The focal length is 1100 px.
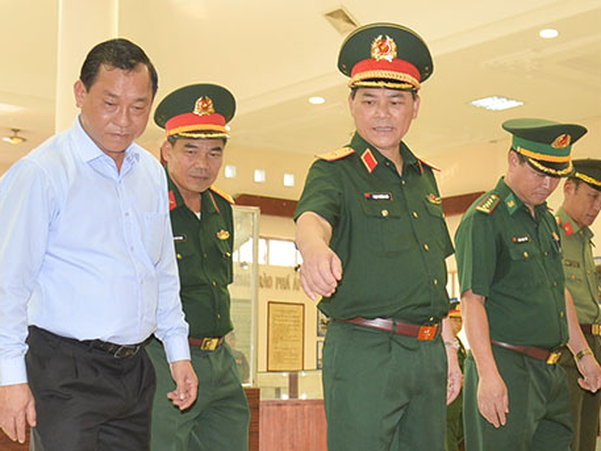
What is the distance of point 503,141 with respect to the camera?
56.1 feet

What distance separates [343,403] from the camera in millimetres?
3116

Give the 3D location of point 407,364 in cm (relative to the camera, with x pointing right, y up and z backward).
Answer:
(31, -40, -313)

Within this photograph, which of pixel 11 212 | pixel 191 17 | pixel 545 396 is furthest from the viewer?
pixel 191 17

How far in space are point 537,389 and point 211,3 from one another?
1060cm

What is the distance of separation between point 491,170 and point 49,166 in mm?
15065

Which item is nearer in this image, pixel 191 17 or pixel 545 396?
pixel 545 396

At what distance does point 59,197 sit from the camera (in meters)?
2.80

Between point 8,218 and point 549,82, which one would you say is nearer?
point 8,218

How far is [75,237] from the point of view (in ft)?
9.20

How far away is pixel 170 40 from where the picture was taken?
14374 millimetres

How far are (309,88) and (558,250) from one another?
10.7 metres

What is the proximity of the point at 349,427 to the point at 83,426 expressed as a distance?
77cm

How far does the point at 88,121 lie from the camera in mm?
2911

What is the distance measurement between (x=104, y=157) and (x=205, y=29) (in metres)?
11.5

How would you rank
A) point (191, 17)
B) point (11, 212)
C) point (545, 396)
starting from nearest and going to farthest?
1. point (11, 212)
2. point (545, 396)
3. point (191, 17)

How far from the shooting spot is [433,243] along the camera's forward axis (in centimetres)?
330

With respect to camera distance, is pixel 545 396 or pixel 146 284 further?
pixel 545 396

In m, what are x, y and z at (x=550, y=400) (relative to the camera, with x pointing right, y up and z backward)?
(0.86, -0.60, -3.69)

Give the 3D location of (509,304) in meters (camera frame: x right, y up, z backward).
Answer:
(0.72, -0.27, -3.72)

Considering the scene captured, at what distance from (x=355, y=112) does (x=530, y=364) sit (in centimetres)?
105

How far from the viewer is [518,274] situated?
3755 mm

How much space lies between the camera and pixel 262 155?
59.1ft
